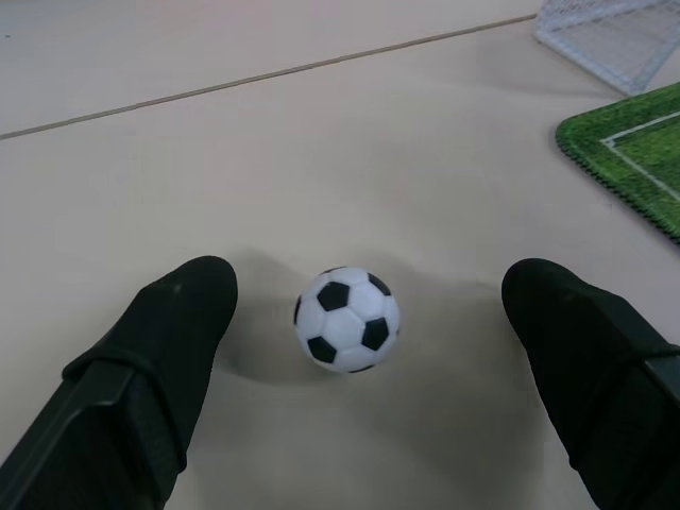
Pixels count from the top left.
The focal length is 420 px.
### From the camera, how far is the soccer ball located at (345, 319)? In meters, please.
0.083 m

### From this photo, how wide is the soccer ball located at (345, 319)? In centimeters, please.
2.2 cm

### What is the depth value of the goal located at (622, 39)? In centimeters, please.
17.6 cm

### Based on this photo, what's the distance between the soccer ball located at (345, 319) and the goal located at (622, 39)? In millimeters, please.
184 mm

